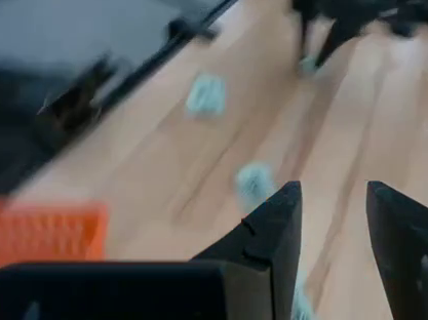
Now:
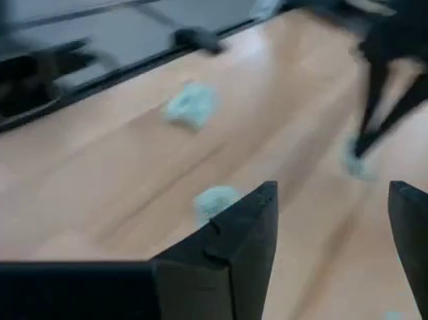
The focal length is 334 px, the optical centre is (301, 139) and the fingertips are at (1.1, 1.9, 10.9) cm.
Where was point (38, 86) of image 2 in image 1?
[83, 109]
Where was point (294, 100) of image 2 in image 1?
[289, 73]
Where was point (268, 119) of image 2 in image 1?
[272, 96]
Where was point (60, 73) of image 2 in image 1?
[93, 93]
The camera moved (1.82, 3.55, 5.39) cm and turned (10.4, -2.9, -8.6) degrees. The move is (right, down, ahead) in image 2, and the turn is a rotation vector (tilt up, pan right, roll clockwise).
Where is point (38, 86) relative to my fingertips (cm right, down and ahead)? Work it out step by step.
In image 1: (83, 109)
Lens distortion: small
With the camera's turn undone = (83, 109) rotated by (-10.4, 2.9, 8.6) degrees = (110, 140)
Parallax in x = 110 − 38 = 72 px
Pixels from centre = 110 − 301 = -191 px
Depth = (focal length × move right − pixels from centre × move ahead) ÷ parallax = (334 × 1.82 − (-191) × 5.39) ÷ 72 = (607.88 − (-1029.49)) ÷ 72 = 1637.37 ÷ 72 = 22.7 cm
Right of the camera ≈ -18.1 cm
Down from the camera ≈ -3.6 cm
From the fingertips = (right, down, depth) − fingertips = (-18.1, -3.6, 22.7) − (1.1, 1.9, 10.9) = (-19.2, -5.5, 11.8) cm
Is that point where the fingertips would close? no
